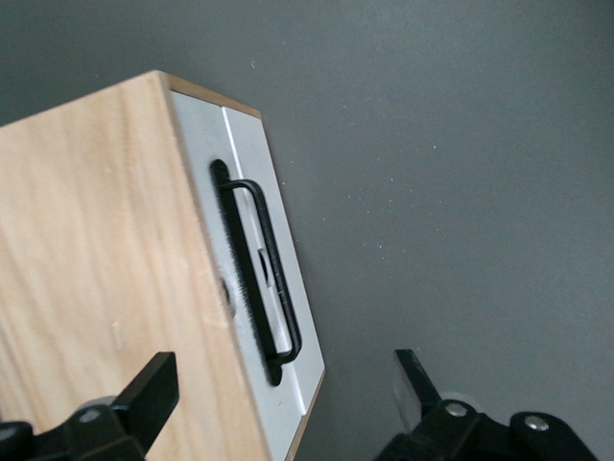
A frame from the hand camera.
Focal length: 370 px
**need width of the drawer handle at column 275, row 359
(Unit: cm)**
About 3.6 centimetres

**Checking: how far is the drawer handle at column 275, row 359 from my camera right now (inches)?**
About 12.7 inches

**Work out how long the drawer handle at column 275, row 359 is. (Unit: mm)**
About 163 millimetres

